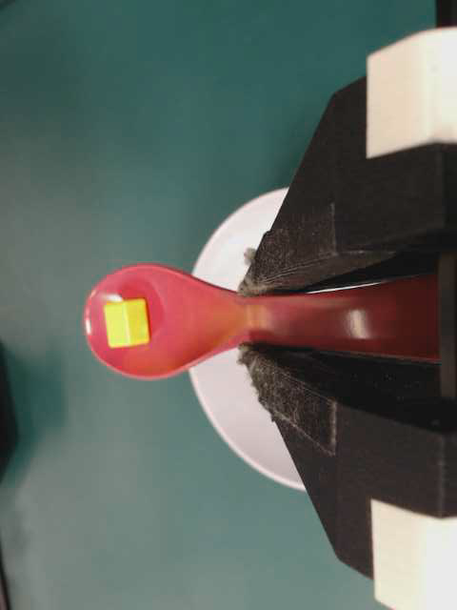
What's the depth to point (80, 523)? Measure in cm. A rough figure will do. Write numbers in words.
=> Fifty-three centimetres
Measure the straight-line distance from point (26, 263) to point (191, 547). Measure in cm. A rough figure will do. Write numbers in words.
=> Twenty-eight centimetres
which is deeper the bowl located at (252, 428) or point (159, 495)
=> Point (159, 495)
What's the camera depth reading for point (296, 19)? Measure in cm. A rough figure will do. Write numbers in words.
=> Thirty-seven centimetres
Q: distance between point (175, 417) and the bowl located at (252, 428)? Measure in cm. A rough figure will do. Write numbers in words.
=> Twelve centimetres
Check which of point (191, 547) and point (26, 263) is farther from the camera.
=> Point (26, 263)
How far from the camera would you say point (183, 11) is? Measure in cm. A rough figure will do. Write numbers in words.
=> Forty-two centimetres
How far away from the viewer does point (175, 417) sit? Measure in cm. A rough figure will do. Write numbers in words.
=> Forty-six centimetres
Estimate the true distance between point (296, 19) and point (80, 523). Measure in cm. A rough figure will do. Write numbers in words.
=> Forty-three centimetres
